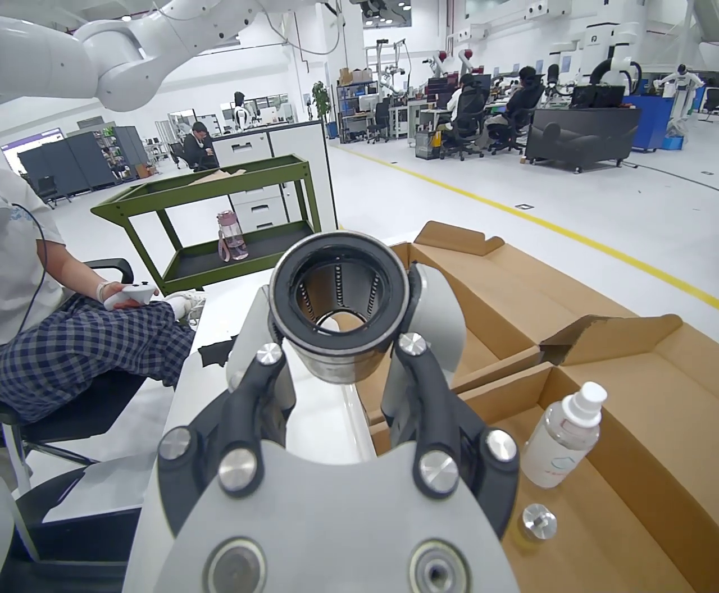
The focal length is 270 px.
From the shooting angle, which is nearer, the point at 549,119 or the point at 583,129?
the point at 583,129

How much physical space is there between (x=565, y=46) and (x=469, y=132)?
4.470 feet

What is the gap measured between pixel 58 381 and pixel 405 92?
248.89 inches

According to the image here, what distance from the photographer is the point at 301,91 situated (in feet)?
18.550

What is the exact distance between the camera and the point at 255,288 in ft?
2.092

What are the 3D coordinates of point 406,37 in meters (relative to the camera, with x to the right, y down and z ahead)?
(1.256, -5.108, 5.243)

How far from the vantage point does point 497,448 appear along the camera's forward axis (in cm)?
6.5

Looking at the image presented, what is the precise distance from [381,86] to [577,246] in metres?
5.251

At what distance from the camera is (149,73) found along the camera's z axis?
0.432 m

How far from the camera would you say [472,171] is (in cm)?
330.8

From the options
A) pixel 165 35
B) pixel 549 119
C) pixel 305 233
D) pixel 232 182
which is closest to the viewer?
pixel 165 35

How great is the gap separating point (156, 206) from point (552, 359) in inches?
42.88

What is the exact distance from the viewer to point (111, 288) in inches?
25.20

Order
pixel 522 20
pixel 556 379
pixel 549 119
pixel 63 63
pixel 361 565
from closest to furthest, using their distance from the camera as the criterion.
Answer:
1. pixel 361 565
2. pixel 556 379
3. pixel 63 63
4. pixel 549 119
5. pixel 522 20

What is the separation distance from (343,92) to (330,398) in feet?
20.894

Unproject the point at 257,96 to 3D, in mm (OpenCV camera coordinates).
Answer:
(-1866, -3974, 5513)

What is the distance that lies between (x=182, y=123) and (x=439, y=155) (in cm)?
506.9

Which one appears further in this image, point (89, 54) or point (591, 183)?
point (591, 183)

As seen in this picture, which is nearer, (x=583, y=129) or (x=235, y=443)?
(x=235, y=443)

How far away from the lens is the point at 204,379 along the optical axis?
35.6 cm

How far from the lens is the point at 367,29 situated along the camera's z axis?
208.08 inches

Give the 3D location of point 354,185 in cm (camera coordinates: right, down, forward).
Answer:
(8.7, -131.4, 350.4)

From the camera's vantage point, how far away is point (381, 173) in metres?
3.757
